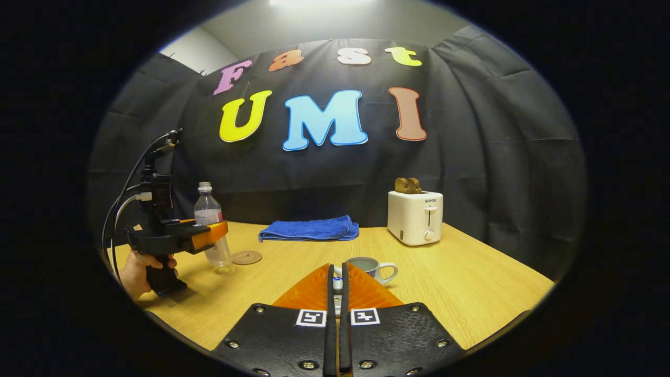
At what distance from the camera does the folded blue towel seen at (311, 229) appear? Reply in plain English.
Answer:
Relative to the camera, the folded blue towel seen at (311, 229) sits at a depth of 23.0 in.
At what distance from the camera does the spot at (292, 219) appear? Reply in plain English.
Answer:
Relative to the camera, the spot at (292, 219) sits at a depth of 27.7 in.
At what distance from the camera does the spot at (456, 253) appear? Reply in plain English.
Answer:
Relative to the camera, the spot at (456, 253) sits at a depth of 12.8 in.
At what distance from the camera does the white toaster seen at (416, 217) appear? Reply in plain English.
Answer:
Relative to the camera, the white toaster seen at (416, 217) sits at a depth of 16.2 in.
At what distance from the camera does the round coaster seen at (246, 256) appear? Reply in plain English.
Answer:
Relative to the camera, the round coaster seen at (246, 256) sits at a depth of 14.6 in.
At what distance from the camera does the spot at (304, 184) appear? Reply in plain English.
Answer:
Relative to the camera, the spot at (304, 184) sits at a depth of 26.6 in.
